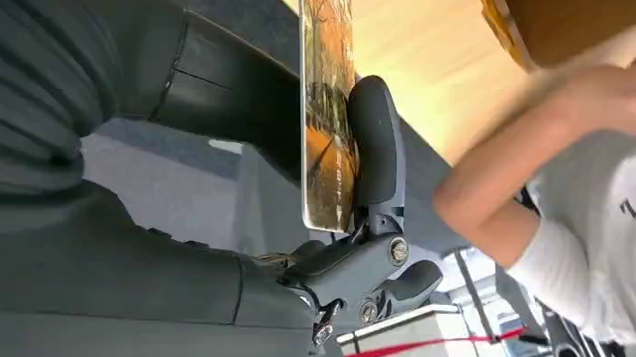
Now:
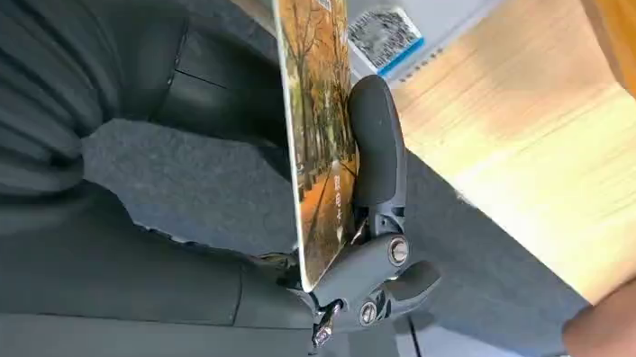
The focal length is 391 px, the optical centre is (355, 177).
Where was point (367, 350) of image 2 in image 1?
[281, 235]
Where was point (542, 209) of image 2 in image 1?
[395, 62]
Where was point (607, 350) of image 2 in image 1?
[459, 203]
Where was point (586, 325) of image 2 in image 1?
[447, 186]
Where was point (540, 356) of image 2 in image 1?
[443, 250]
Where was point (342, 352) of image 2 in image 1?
[258, 237]
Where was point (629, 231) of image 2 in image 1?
[472, 94]
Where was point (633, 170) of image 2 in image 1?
[468, 31]
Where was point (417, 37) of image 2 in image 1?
out of view
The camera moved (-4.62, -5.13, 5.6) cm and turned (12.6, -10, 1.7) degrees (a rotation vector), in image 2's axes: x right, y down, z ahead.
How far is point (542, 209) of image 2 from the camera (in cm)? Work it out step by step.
Same point in image 1: (395, 62)
Lens distortion: small
Corrected for the turn = (395, 62) rotated by (-12.6, 10, -1.7) degrees = (461, 147)
Parallax in x = 461 - 542 = -81 px
Pixels from centre = 461 - 355 = 106 px
Depth = (focal length * move right - pixels from centre * move ahead) / parallax = (391 * (-4.62) - 106 * 5.6) / (-81) = (-1806.42 - 593.6) / (-81) = -2400.02 / (-81) = 29.6 cm
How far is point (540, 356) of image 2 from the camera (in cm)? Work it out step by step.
Same point in image 1: (443, 250)
Lens distortion: small
Corrected for the turn = (443, 250) rotated by (-12.6, 10, -1.7) degrees = (532, 348)
Parallax in x = 532 - 540 = -8 px, too small to triangulate
Estimated depth ~ 318.2 cm
